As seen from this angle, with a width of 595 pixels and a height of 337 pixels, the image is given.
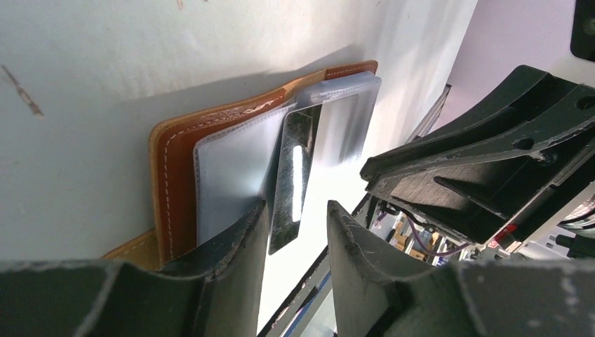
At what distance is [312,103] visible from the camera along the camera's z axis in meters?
0.134

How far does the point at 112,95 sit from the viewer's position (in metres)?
0.072

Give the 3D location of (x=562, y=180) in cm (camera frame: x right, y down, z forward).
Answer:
(14.4, 0.6, 16.4)

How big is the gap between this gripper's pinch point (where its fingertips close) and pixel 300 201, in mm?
21

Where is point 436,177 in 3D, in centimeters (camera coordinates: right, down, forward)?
(7.8, 0.4, 17.0)

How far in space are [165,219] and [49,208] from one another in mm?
32

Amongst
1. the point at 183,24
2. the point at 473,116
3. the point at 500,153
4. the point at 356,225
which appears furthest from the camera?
the point at 473,116

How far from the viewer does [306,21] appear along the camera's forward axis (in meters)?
0.125

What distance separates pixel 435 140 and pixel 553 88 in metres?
0.075

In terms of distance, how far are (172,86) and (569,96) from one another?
19.2 cm

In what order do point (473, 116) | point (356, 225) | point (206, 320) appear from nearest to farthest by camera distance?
point (206, 320), point (356, 225), point (473, 116)

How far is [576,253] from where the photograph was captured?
0.248 m

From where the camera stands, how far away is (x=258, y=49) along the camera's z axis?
108 mm

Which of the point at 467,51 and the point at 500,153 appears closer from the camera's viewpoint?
the point at 500,153

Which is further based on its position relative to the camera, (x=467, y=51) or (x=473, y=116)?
(x=467, y=51)

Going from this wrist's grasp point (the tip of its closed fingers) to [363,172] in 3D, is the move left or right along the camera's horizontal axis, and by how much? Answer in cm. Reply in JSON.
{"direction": "right", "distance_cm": 4.0}

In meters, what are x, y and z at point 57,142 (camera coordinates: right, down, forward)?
(-0.054, -0.006, 0.066)

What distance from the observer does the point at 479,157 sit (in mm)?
160

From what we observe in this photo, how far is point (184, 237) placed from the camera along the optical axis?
0.107 metres

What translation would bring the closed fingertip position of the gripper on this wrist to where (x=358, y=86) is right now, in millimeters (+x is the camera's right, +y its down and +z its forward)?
(34, -63, 15)

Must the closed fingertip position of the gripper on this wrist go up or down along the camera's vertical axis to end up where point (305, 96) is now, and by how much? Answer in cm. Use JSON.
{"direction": "up", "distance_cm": 5.0}

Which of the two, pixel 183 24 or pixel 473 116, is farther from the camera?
pixel 473 116

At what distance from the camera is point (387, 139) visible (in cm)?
35.3

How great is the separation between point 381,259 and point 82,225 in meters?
0.079

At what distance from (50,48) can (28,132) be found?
18 millimetres

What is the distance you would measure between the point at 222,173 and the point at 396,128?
0.305 meters

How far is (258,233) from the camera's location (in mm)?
115
